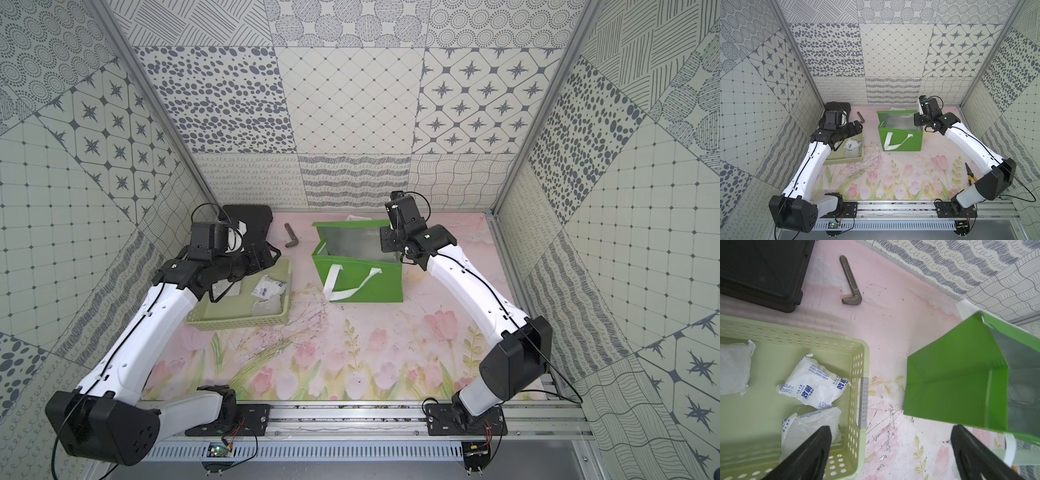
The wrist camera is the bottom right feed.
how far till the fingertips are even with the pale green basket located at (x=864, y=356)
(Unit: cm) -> 16.7 centimetres
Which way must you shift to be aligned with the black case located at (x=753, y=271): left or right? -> Left
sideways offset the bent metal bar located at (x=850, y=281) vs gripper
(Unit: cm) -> Left 10.4 centimetres
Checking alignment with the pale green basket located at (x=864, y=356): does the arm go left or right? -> Left
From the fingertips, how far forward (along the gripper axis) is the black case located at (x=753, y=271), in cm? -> 18.2 centimetres
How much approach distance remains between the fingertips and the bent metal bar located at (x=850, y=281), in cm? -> 32.6 centimetres
